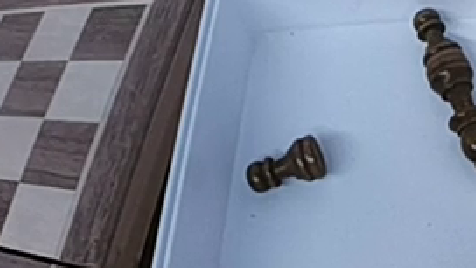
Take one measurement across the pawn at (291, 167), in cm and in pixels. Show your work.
Actual size ≈ 2.8 cm
Endpoints: (252, 187), (321, 153)
Size in pixels = sqrt((321 - 252)^2 + (187 - 153)^2) = 77 px
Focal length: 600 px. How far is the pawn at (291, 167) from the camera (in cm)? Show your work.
Depth = focal length * actual size / size in pixels = 600 * 2.8 / 77 = 21.8 cm
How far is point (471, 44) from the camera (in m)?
0.222
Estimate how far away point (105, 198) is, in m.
0.209
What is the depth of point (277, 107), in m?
0.234
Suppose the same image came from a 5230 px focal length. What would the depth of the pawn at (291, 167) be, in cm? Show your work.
Depth = focal length * actual size / size in pixels = 5230 * 2.8 / 77 = 190.2 cm
